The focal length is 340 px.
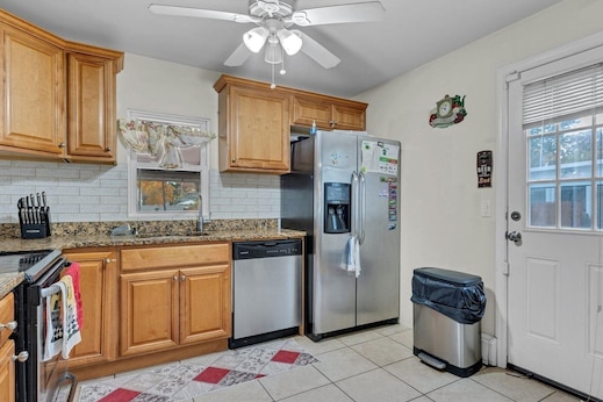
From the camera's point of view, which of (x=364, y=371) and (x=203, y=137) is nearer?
(x=364, y=371)

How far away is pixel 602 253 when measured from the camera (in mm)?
1875

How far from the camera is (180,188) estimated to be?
3292 mm

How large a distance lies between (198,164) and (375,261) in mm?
1931

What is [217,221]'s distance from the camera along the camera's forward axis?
11.1 feet

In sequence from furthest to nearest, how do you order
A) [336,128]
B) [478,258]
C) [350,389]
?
[336,128] → [478,258] → [350,389]

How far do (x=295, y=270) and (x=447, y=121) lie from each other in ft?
6.07

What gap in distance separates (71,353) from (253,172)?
1941 mm

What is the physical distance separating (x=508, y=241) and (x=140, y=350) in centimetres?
277

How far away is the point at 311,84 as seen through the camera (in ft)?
12.1

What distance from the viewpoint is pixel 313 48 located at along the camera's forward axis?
91.0 inches

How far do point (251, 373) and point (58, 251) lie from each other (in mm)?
1436

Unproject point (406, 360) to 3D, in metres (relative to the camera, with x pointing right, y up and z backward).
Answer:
(0.81, -1.24, -2.54)

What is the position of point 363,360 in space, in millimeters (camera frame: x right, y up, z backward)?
(481, -1238, -2575)

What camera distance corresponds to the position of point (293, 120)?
3.43 metres

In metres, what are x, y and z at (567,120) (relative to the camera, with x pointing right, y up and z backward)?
(1.70, 0.51, -2.07)

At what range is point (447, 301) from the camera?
2.37 m

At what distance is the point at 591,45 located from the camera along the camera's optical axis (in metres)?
1.94

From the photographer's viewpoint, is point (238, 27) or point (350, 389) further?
point (238, 27)

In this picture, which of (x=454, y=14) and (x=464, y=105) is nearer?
(x=454, y=14)

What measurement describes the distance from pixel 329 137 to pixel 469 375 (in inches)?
84.8

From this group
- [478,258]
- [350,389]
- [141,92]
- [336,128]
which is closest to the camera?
[350,389]

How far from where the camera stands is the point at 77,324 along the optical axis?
1905mm
